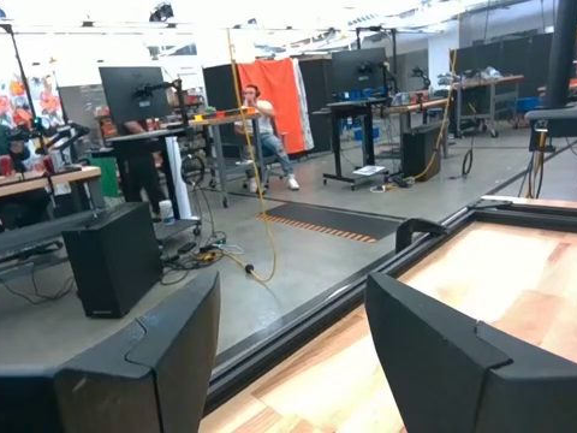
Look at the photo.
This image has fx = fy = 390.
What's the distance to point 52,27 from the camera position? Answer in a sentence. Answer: The z-distance from the camera to point 52,27 is 4.11 m.
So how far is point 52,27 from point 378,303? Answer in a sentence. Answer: As the crow flies, point 52,27 to point 378,303 is 5.26 m.
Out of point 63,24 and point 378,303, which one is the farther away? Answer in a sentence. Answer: Of point 63,24 and point 378,303, the more distant from the viewpoint is point 63,24.
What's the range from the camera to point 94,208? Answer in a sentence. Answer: The image puts point 94,208 at a depth of 2.56 m.
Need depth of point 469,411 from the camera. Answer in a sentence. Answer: From the viewpoint of this photo, point 469,411 is 0.06 m away.
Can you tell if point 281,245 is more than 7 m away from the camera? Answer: No.
